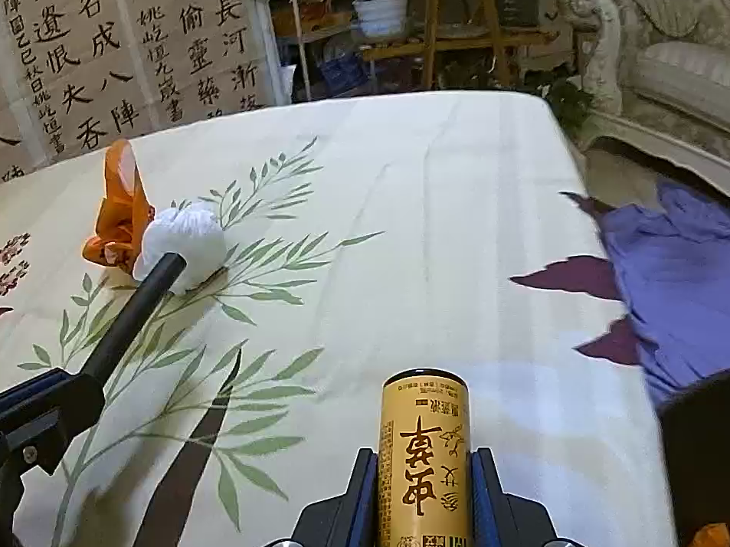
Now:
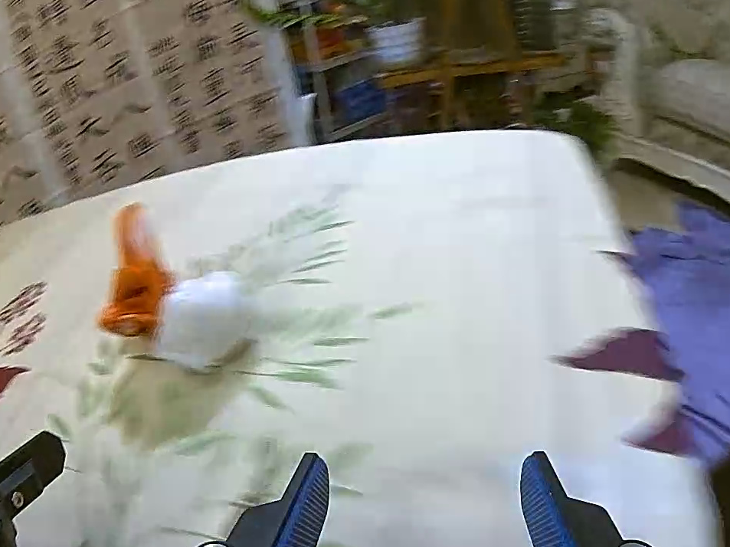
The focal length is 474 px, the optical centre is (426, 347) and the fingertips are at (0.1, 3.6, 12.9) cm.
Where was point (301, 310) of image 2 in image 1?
[272, 241]
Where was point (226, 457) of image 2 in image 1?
[194, 368]
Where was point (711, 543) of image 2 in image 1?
[653, 447]
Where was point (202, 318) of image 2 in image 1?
[180, 243]
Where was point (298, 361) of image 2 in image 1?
[266, 283]
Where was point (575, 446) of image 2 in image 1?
[526, 352]
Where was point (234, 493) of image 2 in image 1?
[199, 398]
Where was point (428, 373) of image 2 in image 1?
[388, 290]
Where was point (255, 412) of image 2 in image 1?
[222, 327]
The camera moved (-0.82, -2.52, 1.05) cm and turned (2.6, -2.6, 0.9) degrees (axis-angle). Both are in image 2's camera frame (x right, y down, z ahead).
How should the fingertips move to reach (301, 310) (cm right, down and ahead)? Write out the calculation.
In image 1: (272, 241)
Lens distortion: too large to triangulate
Estimated depth ≈ 22.7 cm
Right of the camera = (x - centre x) · depth / focal length = (301 - 426) · 22.7 / 474 = -6.0 cm
Down from the camera = (y - centre y) · depth / focal length = (310 - 347) · 22.7 / 474 = -1.8 cm
Offset = (right, down, depth) - fingertips = (-6.0, -1.8, 22.7) - (0.1, 3.6, 12.9) = (-6.1, -5.4, 9.8) cm
Is that point where the fingertips would close? no
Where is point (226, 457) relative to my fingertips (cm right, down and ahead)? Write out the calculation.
In image 1: (194, 368)
Lens distortion: too large to triangulate
Estimated depth ≈ 17.0 cm
Right of the camera ≈ -7.8 cm
Down from the camera ≈ 4.3 cm
Offset = (right, down, depth) - fingertips = (-7.8, 4.3, 17.0) - (0.1, 3.6, 12.9) = (-7.9, 0.7, 4.1) cm
Is that point where the fingertips would close? no
